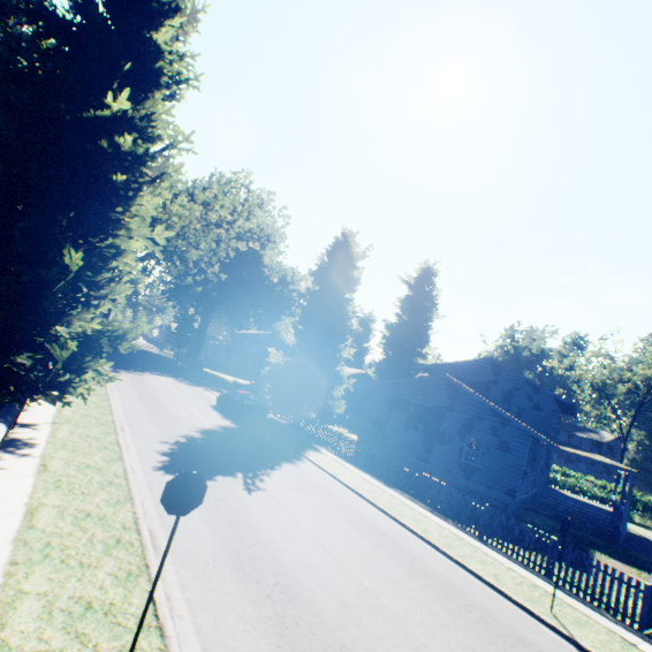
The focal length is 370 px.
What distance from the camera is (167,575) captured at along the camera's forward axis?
21.2 ft

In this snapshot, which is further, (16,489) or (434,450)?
(434,450)

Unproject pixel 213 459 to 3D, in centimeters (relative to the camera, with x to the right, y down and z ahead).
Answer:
(-417, 497, 1386)

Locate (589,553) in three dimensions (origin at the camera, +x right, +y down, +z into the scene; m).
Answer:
(12.22, 10.56, 17.10)

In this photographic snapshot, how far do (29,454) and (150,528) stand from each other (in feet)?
13.3

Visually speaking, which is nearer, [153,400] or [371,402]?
[153,400]

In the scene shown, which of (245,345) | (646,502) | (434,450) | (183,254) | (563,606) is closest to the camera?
(563,606)

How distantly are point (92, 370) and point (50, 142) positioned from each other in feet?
20.0

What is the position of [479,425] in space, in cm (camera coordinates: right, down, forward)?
(916, 592, 2187)

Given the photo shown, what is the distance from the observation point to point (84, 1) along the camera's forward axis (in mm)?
10631

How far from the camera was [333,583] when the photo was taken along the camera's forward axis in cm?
782

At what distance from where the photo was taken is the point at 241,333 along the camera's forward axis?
72638 millimetres

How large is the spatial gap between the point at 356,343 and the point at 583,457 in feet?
138

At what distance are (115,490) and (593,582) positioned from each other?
13841 millimetres

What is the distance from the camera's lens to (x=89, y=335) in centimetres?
1148

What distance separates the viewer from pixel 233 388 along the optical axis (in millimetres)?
38937

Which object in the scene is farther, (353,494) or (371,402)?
(371,402)

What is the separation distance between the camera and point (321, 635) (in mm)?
6138

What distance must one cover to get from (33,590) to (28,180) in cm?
991

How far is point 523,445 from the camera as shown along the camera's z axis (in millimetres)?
20344

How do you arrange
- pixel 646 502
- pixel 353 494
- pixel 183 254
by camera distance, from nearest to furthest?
pixel 353 494 < pixel 183 254 < pixel 646 502

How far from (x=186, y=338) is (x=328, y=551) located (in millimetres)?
46681

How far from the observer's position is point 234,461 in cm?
1438
